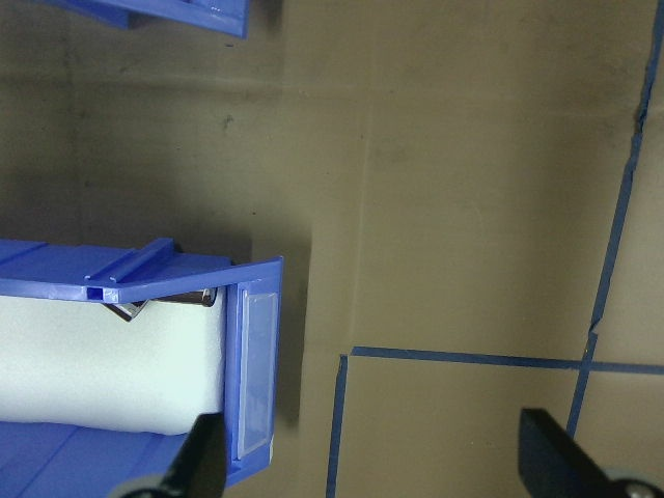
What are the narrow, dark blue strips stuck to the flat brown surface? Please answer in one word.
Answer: Tape
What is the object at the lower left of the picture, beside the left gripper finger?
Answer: A blue plastic bin
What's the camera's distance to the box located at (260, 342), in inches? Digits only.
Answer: 15.2
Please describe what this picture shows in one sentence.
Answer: A blue plastic bin holding a white object and a partly hidden dark, metallic item rests on a brown surface marked with blue tape, with part of another blue plastic object at the top and dark gripper fingers at the bottom edge.
